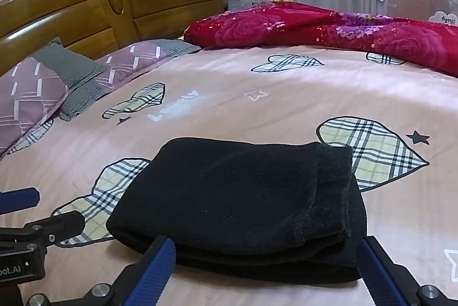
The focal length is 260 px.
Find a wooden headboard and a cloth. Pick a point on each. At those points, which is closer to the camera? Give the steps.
Wooden headboard: pixel (99, 10), depth ≈ 81.1 cm
Cloth: pixel (264, 212), depth ≈ 20.7 cm
Comparison: 20.7 < 81.1
Answer: cloth
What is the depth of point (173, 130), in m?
0.457
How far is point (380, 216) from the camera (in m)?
0.259
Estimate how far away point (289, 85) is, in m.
0.567
